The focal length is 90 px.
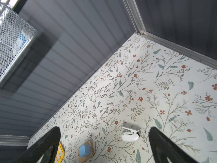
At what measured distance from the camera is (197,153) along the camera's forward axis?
225 millimetres

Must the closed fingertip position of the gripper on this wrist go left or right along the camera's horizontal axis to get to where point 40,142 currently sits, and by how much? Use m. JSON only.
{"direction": "left", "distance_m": 0.046}

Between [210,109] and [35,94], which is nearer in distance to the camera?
[210,109]

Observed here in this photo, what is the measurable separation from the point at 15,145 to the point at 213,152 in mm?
1132

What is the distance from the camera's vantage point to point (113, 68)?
517mm

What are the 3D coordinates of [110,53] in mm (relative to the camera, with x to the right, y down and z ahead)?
(12, -177, 596)

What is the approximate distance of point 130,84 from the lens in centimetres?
40.8

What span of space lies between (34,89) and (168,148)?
2.265 ft

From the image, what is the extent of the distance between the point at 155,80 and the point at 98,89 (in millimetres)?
285

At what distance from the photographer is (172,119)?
0.906ft

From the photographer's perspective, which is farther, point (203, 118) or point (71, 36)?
point (71, 36)

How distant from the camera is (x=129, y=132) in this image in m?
0.308

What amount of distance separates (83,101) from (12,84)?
0.399 meters

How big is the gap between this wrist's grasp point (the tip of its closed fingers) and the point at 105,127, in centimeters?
32.2

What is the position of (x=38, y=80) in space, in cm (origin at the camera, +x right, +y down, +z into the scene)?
(-41.6, -0.6, 52.2)

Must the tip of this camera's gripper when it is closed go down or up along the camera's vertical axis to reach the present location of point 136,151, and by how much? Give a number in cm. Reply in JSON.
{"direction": "down", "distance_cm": 15.4}

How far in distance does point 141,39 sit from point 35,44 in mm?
525

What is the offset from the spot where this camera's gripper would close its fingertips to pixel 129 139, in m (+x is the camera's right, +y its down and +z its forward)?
(0.070, 0.125, 0.202)

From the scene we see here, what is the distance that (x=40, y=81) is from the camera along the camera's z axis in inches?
20.85

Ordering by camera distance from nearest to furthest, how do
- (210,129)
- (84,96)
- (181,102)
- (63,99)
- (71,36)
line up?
1. (210,129)
2. (181,102)
3. (71,36)
4. (84,96)
5. (63,99)

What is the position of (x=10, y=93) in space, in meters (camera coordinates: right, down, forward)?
(-0.569, 0.063, 0.504)

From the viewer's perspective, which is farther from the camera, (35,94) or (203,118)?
(35,94)

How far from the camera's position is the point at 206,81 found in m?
0.268

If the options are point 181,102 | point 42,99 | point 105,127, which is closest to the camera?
point 181,102

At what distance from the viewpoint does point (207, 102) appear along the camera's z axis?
250 millimetres

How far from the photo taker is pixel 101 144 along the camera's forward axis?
36.8 centimetres

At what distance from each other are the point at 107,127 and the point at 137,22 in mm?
544
